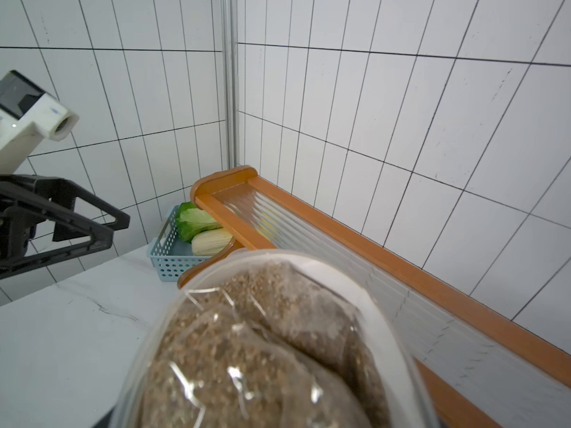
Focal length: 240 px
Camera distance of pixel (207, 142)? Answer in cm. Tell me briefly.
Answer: The camera's distance to pixel (207, 142) comes out to 72.1cm.
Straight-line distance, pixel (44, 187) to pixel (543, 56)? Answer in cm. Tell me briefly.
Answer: A string stretched from pixel (44, 187) to pixel (543, 56) would measure 54.7cm.
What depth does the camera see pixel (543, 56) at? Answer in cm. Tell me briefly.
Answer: The camera sees pixel (543, 56) at a depth of 28.8cm.
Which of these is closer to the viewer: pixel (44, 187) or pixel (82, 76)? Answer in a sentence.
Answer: Between pixel (44, 187) and pixel (82, 76), the lens is nearest to pixel (44, 187).
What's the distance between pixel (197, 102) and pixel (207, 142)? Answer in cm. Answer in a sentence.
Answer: The segment joining pixel (197, 102) and pixel (207, 142) has a length of 11.0cm.
